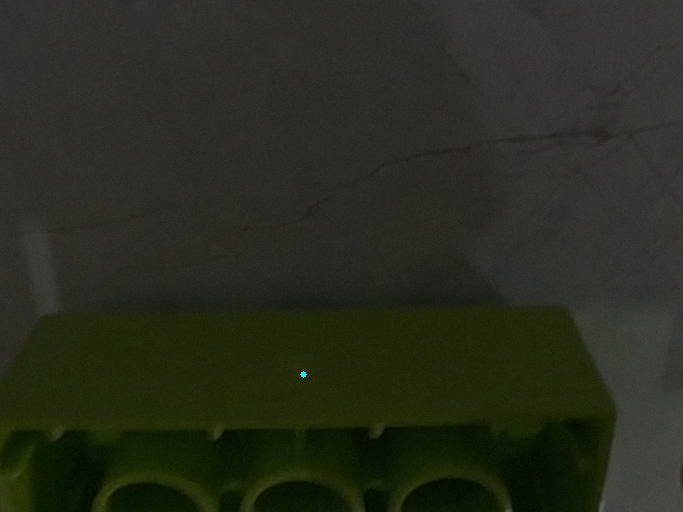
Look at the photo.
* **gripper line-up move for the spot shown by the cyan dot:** left: 0.006 m and up: 0.016 m
